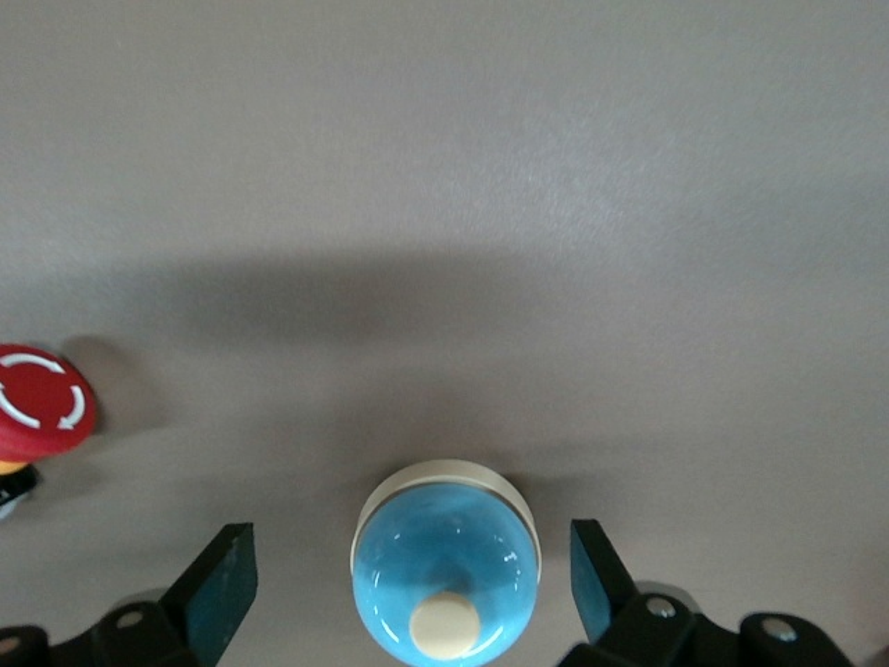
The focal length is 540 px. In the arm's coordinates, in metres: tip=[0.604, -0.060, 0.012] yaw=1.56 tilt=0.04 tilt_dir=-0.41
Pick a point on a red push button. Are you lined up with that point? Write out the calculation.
Red push button: pixel (47, 402)
Where the gripper would land: (412, 531)
Offset right in the image: about -0.111 m
Offset up in the image: about 0.041 m
Image right, in the arm's axes = (cos(yaw), sin(yaw)) = (cos(1.56), sin(1.56)) = (0.011, 1.000)
Image up, in the arm's axes = (-sin(yaw), cos(yaw)) = (-1.000, 0.011)
Move = offset right * image right + offset up * image up = -0.111 * (0.011, 1.000) + 0.041 * (-1.000, 0.011) = (-0.042, -0.111) m
Goal = tip + move = (0.604, -0.060) + (-0.042, -0.111) = (0.562, -0.171) m
Length of the move = sqrt((-0.042)^2 + (-0.111)^2) = 0.119 m
Lined up (within 0.02 m)? 0.119 >= 0.02, so no
